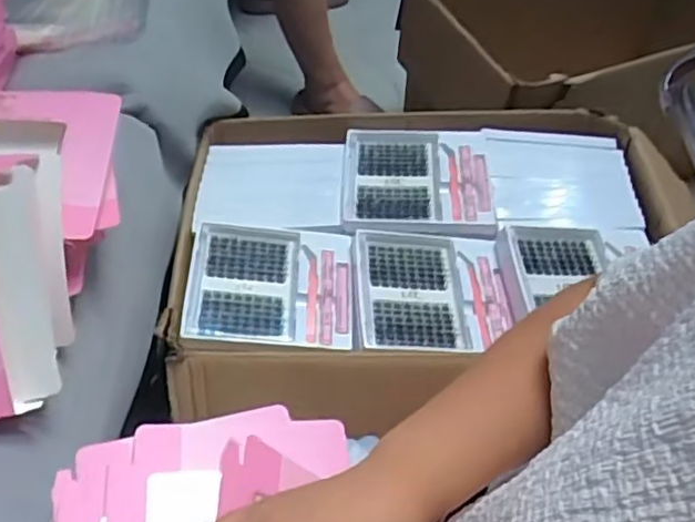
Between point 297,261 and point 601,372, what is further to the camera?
point 297,261

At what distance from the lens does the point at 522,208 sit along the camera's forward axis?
819 mm

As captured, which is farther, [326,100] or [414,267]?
[326,100]

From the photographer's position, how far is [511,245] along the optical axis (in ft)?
2.526

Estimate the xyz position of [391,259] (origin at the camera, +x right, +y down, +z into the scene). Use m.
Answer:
(0.050, -0.001, 0.776)

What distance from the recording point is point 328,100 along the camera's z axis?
1321 mm

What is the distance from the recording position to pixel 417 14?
42.98 inches

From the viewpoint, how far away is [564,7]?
4.293ft

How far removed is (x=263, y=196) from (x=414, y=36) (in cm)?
46.4

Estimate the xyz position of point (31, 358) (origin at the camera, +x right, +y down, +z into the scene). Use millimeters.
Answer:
(-235, 73, 519)

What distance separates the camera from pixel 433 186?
83.1cm

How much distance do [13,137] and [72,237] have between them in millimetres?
146

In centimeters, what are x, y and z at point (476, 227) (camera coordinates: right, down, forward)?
(14.8, -3.8, 79.7)

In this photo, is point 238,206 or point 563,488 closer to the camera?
point 563,488

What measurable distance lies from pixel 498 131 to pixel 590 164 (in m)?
0.121

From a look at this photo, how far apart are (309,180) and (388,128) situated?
125 millimetres

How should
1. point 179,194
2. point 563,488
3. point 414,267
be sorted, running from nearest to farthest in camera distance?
1. point 563,488
2. point 414,267
3. point 179,194

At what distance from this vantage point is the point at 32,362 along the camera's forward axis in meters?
0.519

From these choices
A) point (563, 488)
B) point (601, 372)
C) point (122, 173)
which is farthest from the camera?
point (122, 173)

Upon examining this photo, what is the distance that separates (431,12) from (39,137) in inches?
26.86

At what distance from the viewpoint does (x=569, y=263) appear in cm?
76.6

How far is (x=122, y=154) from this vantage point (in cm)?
73.0

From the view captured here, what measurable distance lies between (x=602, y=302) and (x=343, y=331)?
39.3cm
